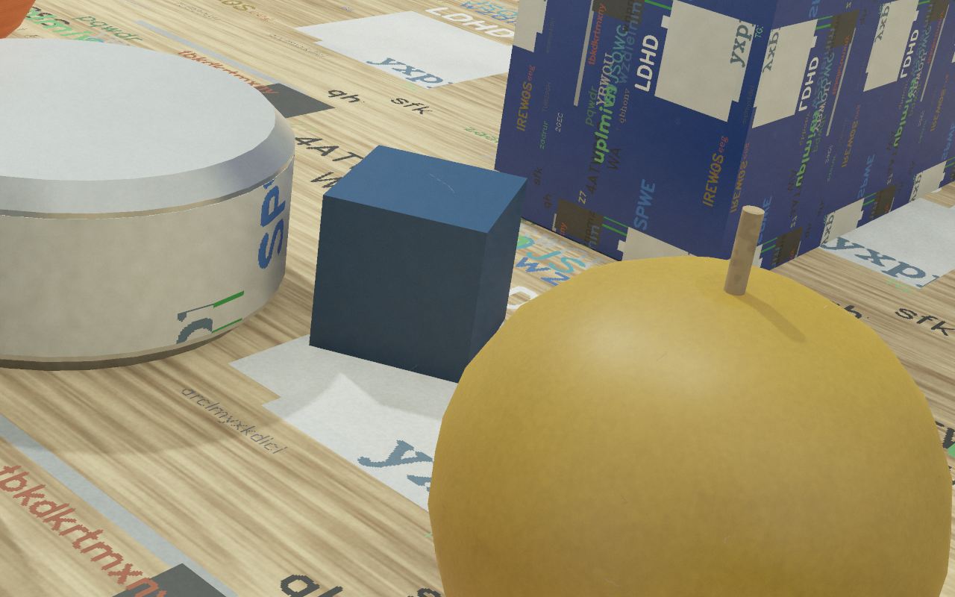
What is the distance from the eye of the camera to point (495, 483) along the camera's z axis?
15.3 cm

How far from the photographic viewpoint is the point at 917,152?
1.185 feet

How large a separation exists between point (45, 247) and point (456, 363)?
0.242ft

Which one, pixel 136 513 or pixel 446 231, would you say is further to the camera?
pixel 446 231

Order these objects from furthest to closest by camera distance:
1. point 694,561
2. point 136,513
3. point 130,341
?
point 130,341
point 136,513
point 694,561

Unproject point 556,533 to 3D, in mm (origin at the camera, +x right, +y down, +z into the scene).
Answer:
(8, 25, 147)

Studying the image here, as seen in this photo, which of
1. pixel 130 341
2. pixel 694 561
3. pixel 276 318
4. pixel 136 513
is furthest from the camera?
pixel 276 318

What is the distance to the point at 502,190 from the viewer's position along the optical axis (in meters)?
0.26

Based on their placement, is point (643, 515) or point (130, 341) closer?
point (643, 515)

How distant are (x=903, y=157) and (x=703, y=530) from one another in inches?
9.35

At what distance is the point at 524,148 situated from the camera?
0.32 meters

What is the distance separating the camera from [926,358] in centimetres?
28.8

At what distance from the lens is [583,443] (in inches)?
5.77

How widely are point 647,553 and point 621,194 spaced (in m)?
0.17

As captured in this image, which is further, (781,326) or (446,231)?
(446,231)

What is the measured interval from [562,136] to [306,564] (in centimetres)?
14.2

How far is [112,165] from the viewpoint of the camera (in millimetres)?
230

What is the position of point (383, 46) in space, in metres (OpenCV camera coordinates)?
(-0.030, -0.080, 0.440)

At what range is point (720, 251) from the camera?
0.29m

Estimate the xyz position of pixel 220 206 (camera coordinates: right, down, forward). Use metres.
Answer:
(-0.044, -0.016, 0.235)

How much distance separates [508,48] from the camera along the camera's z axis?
1.499 ft

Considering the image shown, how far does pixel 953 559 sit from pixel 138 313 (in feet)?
0.46

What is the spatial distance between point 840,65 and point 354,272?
124 millimetres
